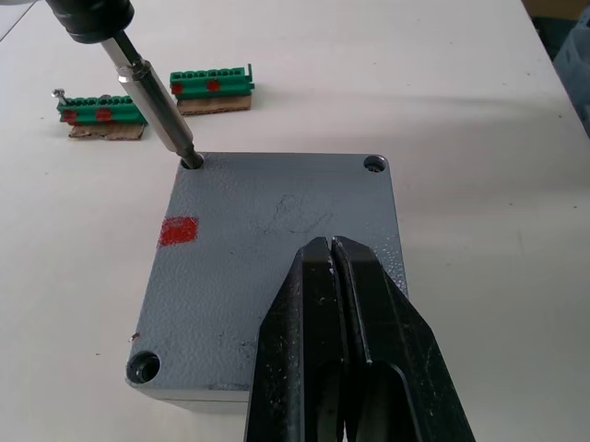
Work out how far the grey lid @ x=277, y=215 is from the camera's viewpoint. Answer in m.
About 0.113 meters.

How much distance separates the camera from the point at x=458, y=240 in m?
About 0.173 meters.

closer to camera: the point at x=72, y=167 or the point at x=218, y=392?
The point at x=218, y=392.

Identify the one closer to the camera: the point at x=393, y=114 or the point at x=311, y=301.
The point at x=311, y=301.

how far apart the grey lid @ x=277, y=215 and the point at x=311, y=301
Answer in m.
About 0.048 meters.

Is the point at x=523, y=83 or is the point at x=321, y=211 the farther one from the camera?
The point at x=523, y=83.

